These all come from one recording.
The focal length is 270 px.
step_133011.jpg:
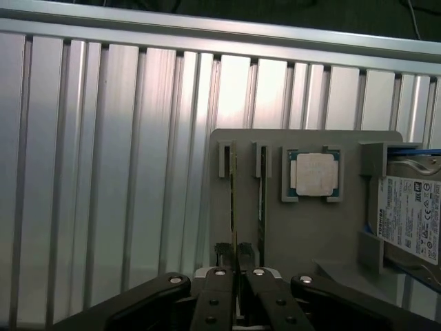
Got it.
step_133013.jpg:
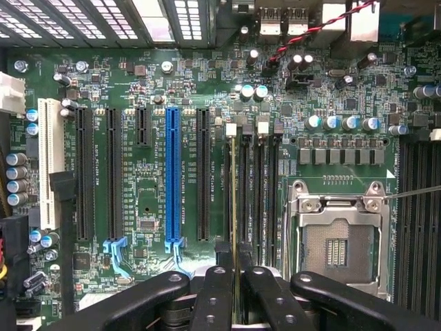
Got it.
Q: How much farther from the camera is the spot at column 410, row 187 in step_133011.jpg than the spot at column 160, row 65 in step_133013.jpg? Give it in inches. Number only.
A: 1.2
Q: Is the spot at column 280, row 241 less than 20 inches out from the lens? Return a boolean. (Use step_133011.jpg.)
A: True
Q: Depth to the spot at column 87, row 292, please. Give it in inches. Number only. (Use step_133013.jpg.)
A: 7.6
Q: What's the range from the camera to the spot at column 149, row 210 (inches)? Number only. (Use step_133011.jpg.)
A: 11.4
